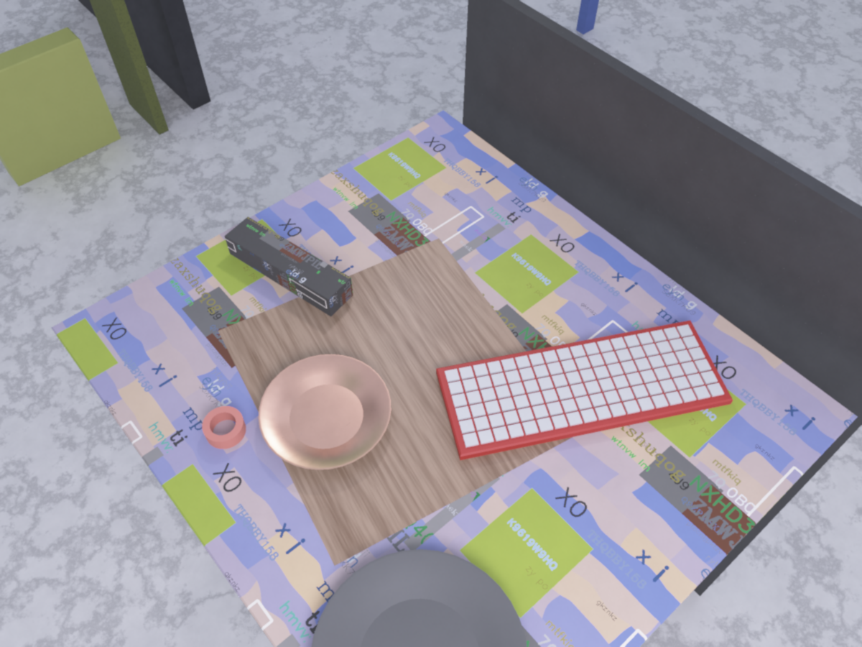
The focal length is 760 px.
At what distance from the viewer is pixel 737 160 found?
97.7 centimetres

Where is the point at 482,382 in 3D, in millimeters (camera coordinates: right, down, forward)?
(66, 76, 980)

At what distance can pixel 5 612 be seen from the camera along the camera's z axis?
1655mm

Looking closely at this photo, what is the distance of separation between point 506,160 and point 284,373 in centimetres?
52.8

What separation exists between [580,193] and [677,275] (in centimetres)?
20.8

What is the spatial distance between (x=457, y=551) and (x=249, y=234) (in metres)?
0.536

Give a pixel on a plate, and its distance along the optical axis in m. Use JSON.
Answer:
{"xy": [325, 412], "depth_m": 0.969}

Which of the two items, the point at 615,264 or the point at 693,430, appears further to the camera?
the point at 615,264

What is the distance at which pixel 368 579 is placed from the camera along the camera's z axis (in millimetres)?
830

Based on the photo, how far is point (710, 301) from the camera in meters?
1.155

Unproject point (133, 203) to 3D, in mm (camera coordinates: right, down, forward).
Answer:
(-932, -377, 2391)

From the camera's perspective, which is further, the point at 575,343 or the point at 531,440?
the point at 575,343

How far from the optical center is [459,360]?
1.021 metres

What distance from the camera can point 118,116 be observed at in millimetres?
2639

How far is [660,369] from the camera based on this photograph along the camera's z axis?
0.992 m

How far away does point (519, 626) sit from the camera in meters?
0.796

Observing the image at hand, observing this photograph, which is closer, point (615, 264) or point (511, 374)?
point (511, 374)

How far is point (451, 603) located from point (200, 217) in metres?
1.807
